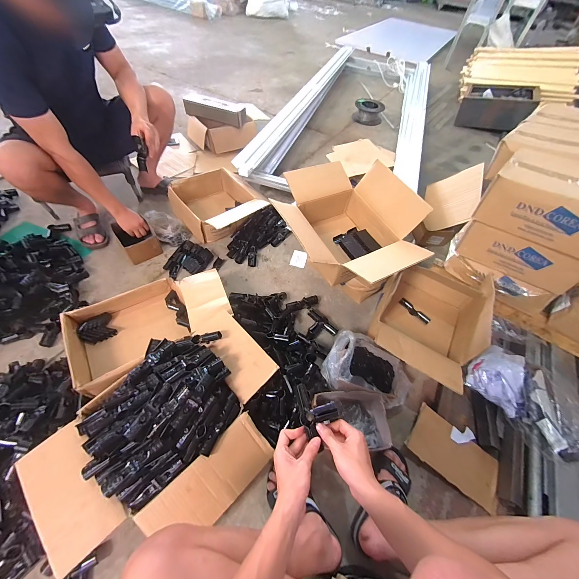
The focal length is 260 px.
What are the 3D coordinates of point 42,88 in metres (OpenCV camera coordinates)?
(-0.745, -0.607, 0.778)

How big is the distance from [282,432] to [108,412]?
40.5cm

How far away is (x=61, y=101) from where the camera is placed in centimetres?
84.3

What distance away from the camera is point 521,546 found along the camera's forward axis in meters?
0.468

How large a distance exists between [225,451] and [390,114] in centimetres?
249.1

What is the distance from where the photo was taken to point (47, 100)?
80.2 centimetres

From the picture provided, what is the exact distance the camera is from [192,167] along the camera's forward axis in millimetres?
1531

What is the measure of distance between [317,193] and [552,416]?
100.5 cm

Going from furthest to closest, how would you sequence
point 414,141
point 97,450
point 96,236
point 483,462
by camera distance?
point 414,141 > point 96,236 > point 483,462 > point 97,450

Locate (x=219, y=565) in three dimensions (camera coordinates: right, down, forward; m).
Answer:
(-0.105, 0.415, 0.388)

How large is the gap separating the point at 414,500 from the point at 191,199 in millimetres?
1463

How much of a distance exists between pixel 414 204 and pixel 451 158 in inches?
48.19

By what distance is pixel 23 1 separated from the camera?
2.085 feet

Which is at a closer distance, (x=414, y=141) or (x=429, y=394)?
(x=429, y=394)

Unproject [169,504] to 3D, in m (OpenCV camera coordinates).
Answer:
(-0.262, 0.471, 0.564)

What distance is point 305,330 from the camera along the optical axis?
3.150 ft

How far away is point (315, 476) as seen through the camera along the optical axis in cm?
71.5

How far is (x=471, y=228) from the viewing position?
2.679ft

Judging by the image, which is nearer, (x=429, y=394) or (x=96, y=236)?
(x=429, y=394)

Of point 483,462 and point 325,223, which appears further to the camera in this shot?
point 325,223

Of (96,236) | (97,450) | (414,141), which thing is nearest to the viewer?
(97,450)

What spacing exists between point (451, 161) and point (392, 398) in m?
1.707

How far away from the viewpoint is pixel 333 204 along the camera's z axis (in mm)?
1062
